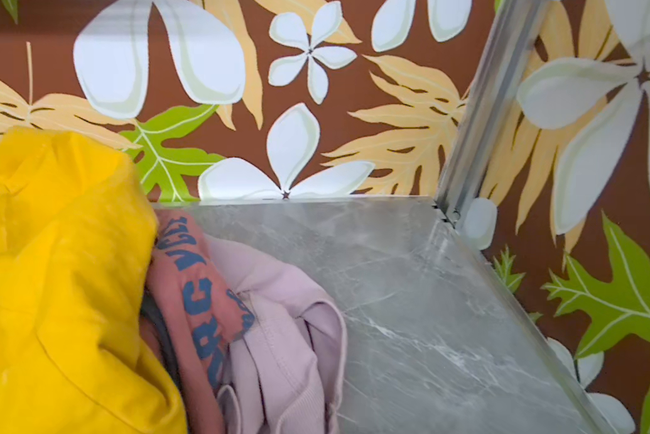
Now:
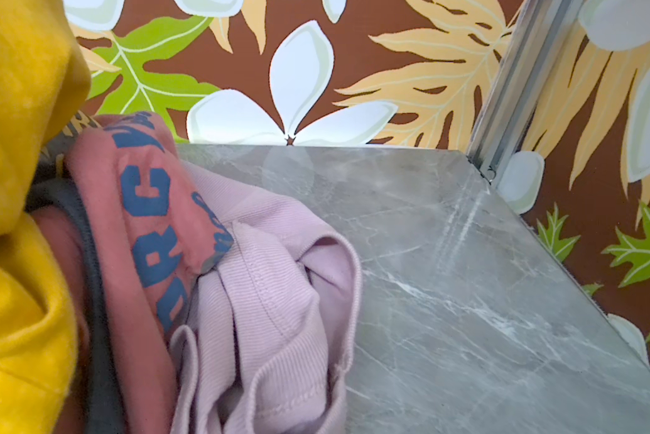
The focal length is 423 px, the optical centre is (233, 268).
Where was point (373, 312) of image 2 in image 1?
[358, 352]
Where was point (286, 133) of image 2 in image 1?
[282, 189]
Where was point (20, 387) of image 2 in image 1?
out of view
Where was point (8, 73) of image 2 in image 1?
[129, 256]
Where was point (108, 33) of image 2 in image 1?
[132, 120]
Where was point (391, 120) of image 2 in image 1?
[370, 175]
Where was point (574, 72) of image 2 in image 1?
[515, 139]
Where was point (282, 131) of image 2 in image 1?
[278, 188]
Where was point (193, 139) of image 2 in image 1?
[204, 198]
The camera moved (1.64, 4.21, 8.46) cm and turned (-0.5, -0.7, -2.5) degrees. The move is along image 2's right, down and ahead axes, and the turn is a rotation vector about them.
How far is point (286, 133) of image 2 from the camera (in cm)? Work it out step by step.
Match in image 1: (282, 189)
Lens distortion: small, but non-square pixels can throw off triangulation
Depth ≈ 48.1 cm
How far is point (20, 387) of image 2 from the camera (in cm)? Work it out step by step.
Match in image 1: out of view, so can't triangulate
Depth ≈ 8.8 cm
